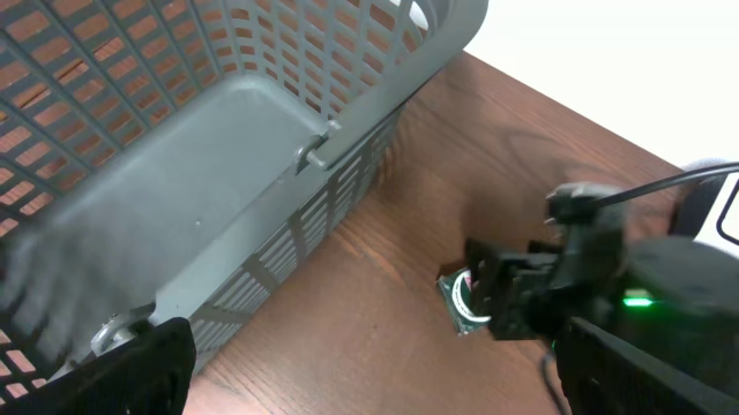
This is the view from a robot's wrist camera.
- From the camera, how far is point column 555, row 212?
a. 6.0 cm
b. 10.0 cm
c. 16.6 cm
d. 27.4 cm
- d. 27.4 cm
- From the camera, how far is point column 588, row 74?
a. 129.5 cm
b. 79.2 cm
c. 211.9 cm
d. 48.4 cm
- d. 48.4 cm
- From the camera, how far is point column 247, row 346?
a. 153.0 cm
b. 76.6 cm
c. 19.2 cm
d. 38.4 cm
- d. 38.4 cm
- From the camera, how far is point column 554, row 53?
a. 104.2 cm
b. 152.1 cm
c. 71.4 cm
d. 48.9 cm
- d. 48.9 cm
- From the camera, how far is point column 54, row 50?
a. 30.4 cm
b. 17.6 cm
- a. 30.4 cm
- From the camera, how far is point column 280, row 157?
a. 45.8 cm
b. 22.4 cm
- a. 45.8 cm
